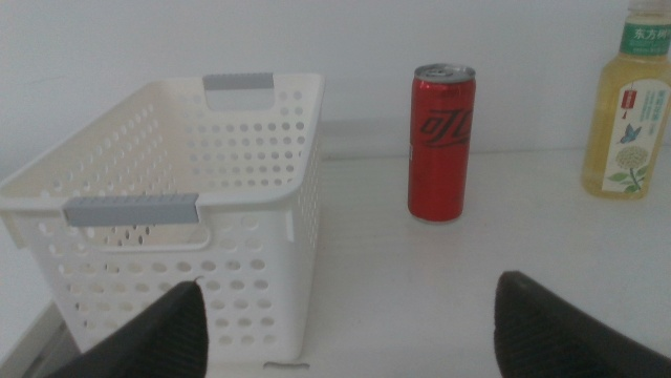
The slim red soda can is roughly 2 in across.
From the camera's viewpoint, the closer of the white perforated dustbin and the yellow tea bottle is the white perforated dustbin.
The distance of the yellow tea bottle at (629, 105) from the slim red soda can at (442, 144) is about 7 in.
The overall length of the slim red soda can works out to 6 in.
